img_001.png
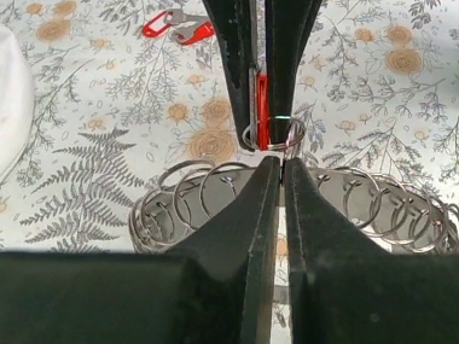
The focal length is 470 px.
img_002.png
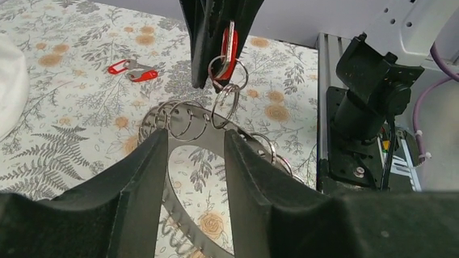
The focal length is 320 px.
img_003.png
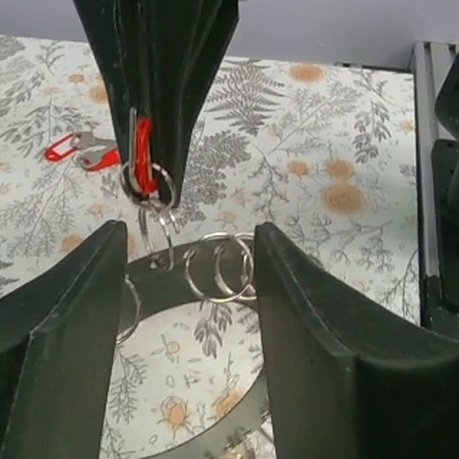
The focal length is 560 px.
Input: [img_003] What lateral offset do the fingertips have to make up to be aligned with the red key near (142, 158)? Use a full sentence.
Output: The left-right offset of the red key near (142, 158) with respect to the end effector is 1.3 centimeters to the left.
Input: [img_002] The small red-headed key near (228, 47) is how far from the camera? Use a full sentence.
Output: As far as I can tell, the small red-headed key near (228, 47) is 13.9 centimeters from the camera.
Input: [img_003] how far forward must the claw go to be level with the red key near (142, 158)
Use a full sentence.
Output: Ignoring sideways offset, the red key near (142, 158) is ahead of the fingertips along the approach axis by 2.4 centimeters.
